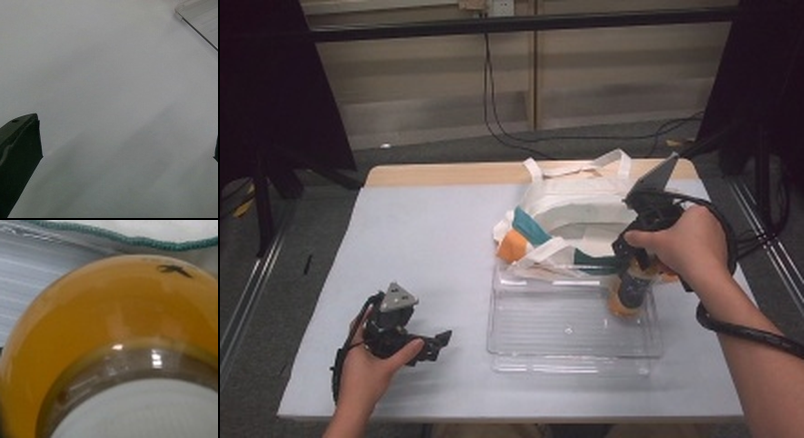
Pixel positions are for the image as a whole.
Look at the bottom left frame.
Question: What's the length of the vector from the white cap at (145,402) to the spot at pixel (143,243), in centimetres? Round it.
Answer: 4

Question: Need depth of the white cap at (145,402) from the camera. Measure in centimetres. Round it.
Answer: 6

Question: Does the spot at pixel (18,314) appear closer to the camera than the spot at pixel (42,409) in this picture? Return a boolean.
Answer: false

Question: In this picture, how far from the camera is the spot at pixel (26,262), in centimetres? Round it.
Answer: 21

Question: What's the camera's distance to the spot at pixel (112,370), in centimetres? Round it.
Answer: 7

